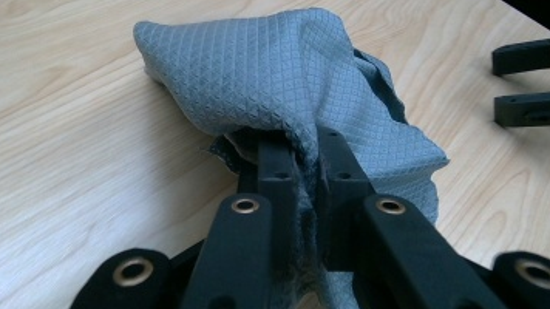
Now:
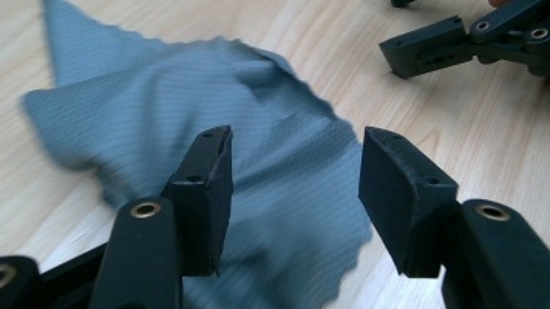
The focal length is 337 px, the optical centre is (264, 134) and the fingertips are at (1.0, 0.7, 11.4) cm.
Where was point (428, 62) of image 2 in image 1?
[534, 118]
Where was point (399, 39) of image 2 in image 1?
[513, 97]
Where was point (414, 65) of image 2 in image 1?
[519, 119]
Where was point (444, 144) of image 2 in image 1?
[534, 180]
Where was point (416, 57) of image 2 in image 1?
[523, 114]
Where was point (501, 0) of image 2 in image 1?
out of view
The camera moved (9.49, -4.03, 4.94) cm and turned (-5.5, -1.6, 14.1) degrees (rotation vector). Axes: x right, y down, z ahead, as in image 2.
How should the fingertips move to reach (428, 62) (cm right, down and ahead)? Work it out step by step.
Same point in image 1: (534, 118)
Lens distortion: small
Corrected for the turn = (534, 118) rotated by (5.5, 1.6, -14.1) degrees = (538, 15)
Parallax in x = 538 - 428 = 110 px
Pixels from centre = 538 - 264 = 274 px
Depth = (focal length · move right - pixels from centre · move ahead) / parallax = (337 · 9.49 - 274 · 4.94) / 110 = (3198.13 - 1353.56) / 110 = 1844.57 / 110 = 16.8 cm
Right of the camera = (x - centre x) · depth / focal length = (428 - 264) · 16.8 / 337 = 8.2 cm
Down from the camera = (y - centre y) · depth / focal length = (62 - 134) · 16.8 / 337 = -3.6 cm
Offset = (right, down, depth) - fingertips = (8.2, -3.6, 16.8) - (1.0, 0.7, 11.4) = (7.2, -4.3, 5.4) cm
Is that point where the fingertips would close? no
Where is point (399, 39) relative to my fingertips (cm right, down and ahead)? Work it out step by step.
Same point in image 1: (513, 97)
Lens distortion: small
Corrected for the turn = (513, 97) rotated by (5.5, 1.6, -14.1) degrees = (513, -1)
Parallax in x = 513 - 399 = 114 px
Pixels from centre = 513 - 264 = 249 px
Depth = (focal length · move right - pixels from centre · move ahead) / parallax = (337 · 9.49 - 249 · 4.94) / 114 = (3198.13 - 1230.06) / 114 = 1968.07 / 114 = 17.3 cm
Right of the camera = (x - centre x) · depth / focal length = (399 - 264) · 17.3 / 337 = 6.9 cm
Down from the camera = (y - centre y) · depth / focal length = (39 - 134) · 17.3 / 337 = -4.9 cm
Offset = (right, down, depth) - fingertips = (6.9, -4.9, 17.3) - (1.0, 0.7, 11.4) = (5.9, -5.6, 5.9) cm
Is that point where the fingertips would close? no
